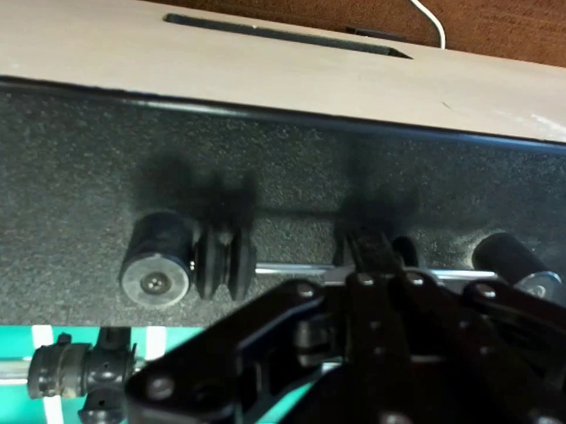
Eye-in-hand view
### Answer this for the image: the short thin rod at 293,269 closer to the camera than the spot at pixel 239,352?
No.

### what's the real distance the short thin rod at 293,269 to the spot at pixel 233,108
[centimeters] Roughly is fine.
~7cm.

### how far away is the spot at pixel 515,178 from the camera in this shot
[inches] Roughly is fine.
~8in.

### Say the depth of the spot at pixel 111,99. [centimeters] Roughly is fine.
~15cm.

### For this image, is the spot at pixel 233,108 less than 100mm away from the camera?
No.

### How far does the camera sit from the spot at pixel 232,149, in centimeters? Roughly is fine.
~17cm.

